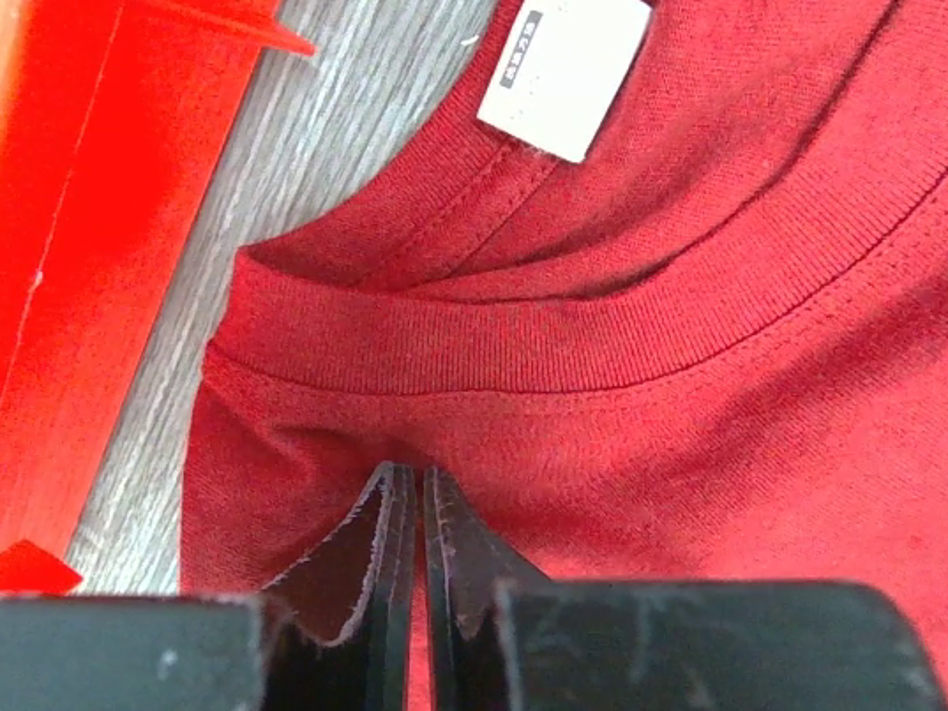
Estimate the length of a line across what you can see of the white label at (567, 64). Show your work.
Actual size ≈ 2.0 cm
Endpoints: (510, 38), (618, 87)
Size in pixels = sqrt((618 - 510)^2 + (87 - 38)^2) = 119 px
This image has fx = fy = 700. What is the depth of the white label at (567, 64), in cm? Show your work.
Depth = focal length * actual size / size in pixels = 700 * 2.0 / 119 = 11.8 cm
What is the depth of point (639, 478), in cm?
14.3
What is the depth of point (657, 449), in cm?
14.0
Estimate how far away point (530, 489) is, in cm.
14.7
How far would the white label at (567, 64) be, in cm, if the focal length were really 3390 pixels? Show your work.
Depth = focal length * actual size / size in pixels = 3390 * 2.0 / 119 = 57.0 cm
